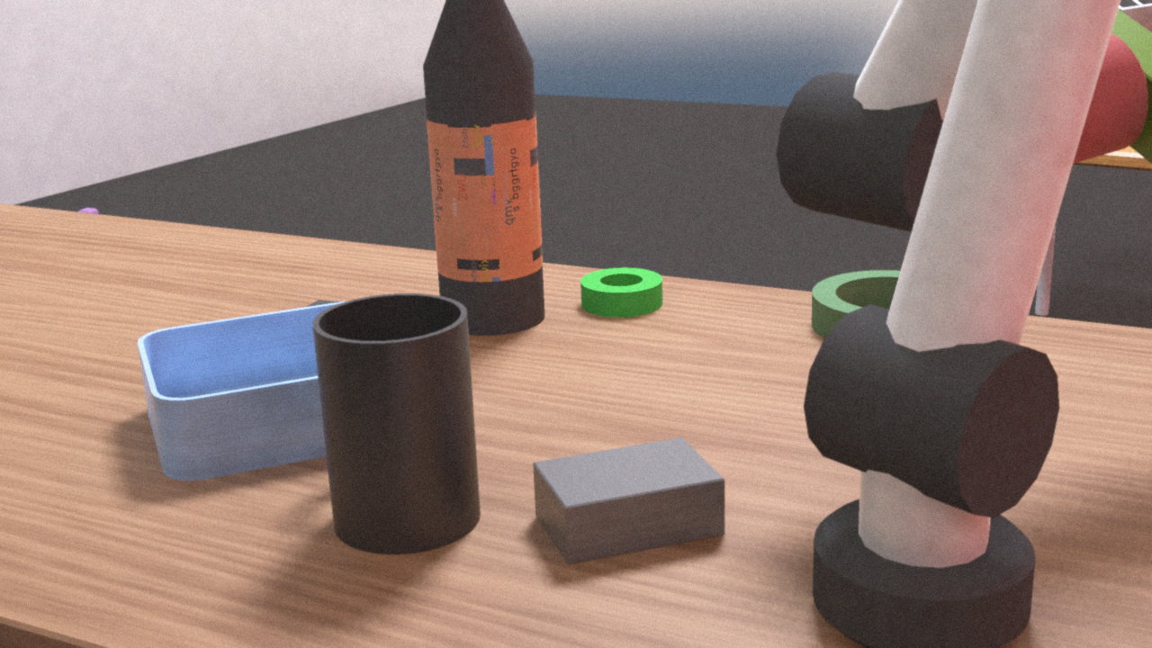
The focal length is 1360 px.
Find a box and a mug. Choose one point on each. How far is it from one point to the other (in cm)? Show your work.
Box: pixel (628, 499), depth ≈ 64.7 cm
Mug: pixel (398, 421), depth ≈ 64.1 cm
Gap in the image plane ≈ 11.5 cm
Depth gap = 64.7 - 64.1 = 0.6 cm
Total distance = √(gap in the image plane² + depth gap²) = √(11.5² + 0.6²) = 11.5 cm
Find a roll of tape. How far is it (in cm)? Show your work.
Location: (621, 292)
Edges: (580, 292), (661, 292)
Apparent size = 661 - 580 = 81 px
Actual size ≈ 5.9 cm
Depth = focal length · actual size / apparent size = 1360 · 5.9 / 81 = 99.1 cm
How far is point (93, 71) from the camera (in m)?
4.537
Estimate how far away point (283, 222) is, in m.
4.018
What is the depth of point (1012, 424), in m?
0.542
